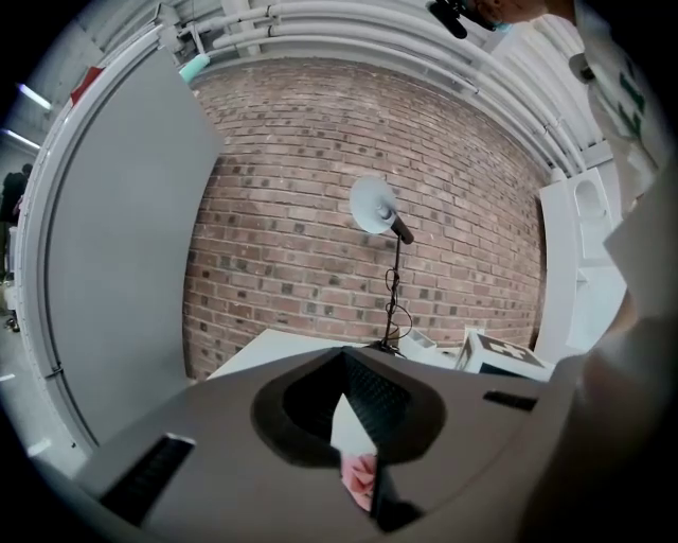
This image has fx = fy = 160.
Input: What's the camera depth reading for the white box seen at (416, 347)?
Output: 47.0 cm
